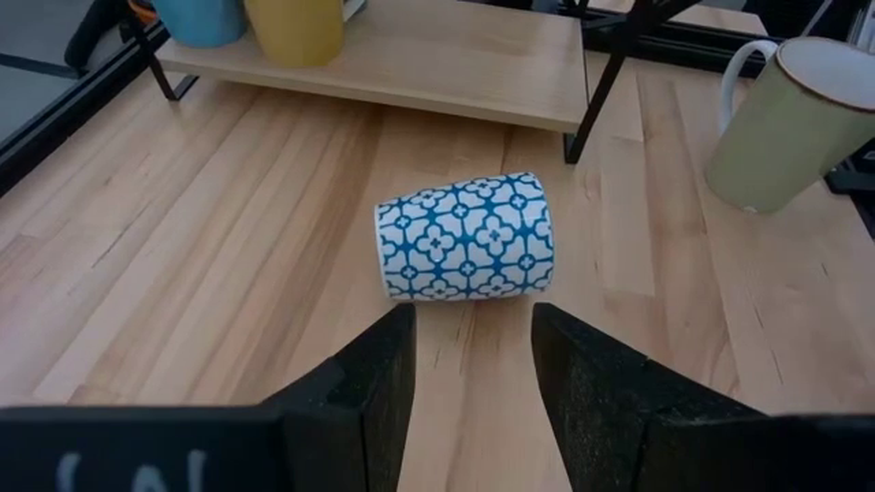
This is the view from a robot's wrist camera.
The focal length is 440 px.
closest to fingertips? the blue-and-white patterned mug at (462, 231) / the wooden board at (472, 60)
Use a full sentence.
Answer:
The fingertips lie closer to one of the blue-and-white patterned mug at (462, 231) and the wooden board at (472, 60): the blue-and-white patterned mug.
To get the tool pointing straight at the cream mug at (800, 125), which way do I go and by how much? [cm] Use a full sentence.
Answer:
Aiming the tool tip at the cream mug at (800, 125) without moving forward requires 25.9 cm right and 3.2 cm up.
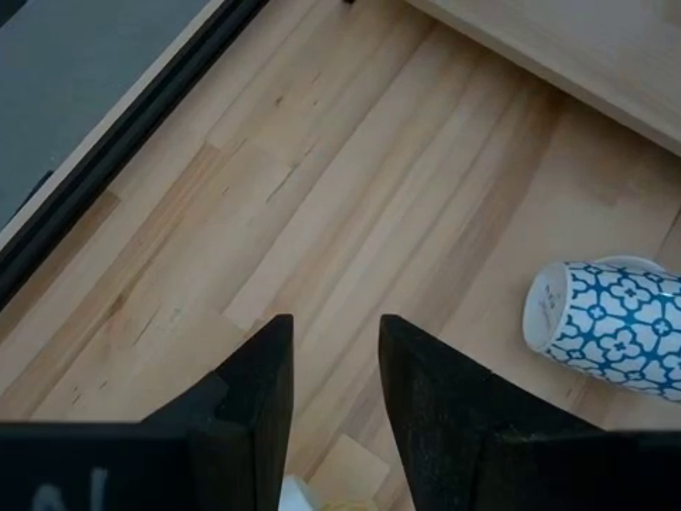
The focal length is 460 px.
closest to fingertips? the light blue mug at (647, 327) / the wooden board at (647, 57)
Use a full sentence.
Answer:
The fingertips lie closer to one of the light blue mug at (647, 327) and the wooden board at (647, 57): the light blue mug.
